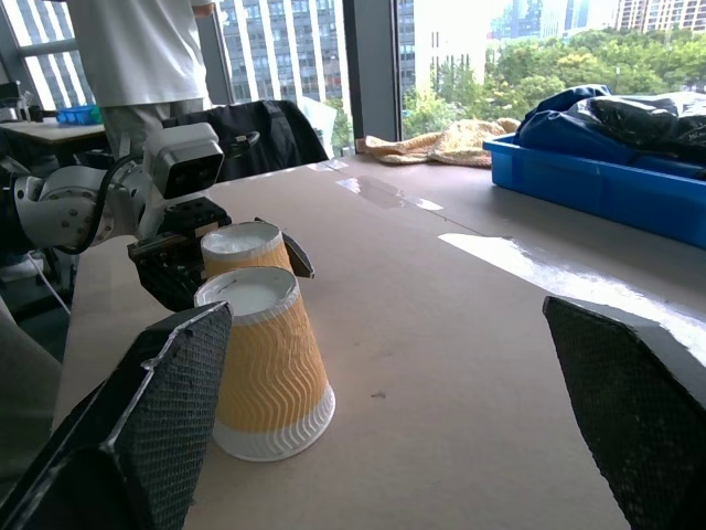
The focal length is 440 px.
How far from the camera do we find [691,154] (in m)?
0.410

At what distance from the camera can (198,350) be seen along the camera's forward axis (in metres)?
0.082

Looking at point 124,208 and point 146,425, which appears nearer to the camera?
point 146,425

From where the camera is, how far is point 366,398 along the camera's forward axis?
0.858ft

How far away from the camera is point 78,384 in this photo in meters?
0.300

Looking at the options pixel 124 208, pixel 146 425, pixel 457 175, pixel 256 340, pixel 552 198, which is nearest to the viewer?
pixel 146 425

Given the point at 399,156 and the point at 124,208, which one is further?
the point at 399,156

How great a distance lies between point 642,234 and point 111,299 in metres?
0.512

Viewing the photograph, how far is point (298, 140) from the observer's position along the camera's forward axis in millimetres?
1151

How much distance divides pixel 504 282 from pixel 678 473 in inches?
12.31

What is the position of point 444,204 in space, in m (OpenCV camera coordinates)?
(0.124, -0.073, 0.540)

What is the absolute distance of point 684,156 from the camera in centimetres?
41.4

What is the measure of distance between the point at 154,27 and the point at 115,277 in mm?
915

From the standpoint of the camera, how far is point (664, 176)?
0.392 meters

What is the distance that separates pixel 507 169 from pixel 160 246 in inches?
17.53

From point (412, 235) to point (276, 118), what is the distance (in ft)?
2.542

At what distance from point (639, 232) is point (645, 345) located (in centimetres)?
43.7

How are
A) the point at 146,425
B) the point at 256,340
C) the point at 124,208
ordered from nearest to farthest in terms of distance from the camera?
the point at 146,425, the point at 256,340, the point at 124,208

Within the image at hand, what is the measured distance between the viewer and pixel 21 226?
348 mm

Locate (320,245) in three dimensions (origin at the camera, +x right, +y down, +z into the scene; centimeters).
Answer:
(-2.6, -1.9, 46.8)

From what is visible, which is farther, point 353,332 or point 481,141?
point 481,141

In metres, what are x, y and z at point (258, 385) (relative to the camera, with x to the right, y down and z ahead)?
(-0.043, 0.062, 0.218)

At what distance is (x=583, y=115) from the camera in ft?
1.531
